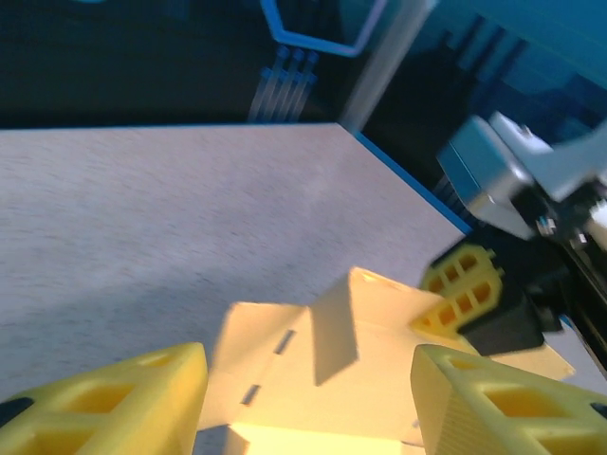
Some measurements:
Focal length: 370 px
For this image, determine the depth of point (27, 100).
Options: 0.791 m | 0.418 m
0.418 m

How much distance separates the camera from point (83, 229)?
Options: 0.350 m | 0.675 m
0.350 m

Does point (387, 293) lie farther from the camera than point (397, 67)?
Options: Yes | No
No

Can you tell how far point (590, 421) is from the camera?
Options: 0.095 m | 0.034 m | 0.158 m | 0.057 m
0.057 m

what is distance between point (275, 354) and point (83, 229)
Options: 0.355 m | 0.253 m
0.253 m

